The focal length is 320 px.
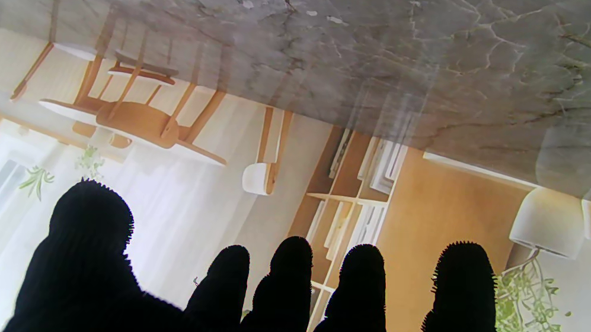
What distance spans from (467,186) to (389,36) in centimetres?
30.1

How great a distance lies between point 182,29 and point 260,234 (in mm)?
267

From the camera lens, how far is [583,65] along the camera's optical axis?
0.604 ft

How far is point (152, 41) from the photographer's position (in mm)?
398

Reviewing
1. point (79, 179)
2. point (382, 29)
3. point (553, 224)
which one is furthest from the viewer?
point (79, 179)

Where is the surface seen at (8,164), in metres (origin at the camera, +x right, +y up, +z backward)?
(-0.531, 0.004, -0.552)

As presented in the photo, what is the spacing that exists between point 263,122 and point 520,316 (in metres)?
0.418

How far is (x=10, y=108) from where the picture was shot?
601 millimetres

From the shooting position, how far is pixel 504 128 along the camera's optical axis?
0.981ft

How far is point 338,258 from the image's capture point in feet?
1.387

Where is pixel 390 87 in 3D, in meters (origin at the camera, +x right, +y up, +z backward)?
(0.081, 0.068, -0.293)

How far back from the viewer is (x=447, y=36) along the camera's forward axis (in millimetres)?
198

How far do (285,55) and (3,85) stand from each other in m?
0.670

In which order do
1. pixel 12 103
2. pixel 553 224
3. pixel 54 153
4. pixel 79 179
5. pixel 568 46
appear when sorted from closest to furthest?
pixel 568 46, pixel 553 224, pixel 79 179, pixel 54 153, pixel 12 103

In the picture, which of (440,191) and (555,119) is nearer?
(555,119)

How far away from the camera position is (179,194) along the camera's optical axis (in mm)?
471

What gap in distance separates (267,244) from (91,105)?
1.366ft

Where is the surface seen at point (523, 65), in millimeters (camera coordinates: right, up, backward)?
(131, 58, -202)

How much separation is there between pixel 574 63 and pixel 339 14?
0.129m

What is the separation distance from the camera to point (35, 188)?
0.511 metres

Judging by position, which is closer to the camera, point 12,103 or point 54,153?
point 54,153

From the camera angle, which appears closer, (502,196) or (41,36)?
(502,196)

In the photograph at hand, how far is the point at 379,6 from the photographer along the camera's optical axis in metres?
0.191
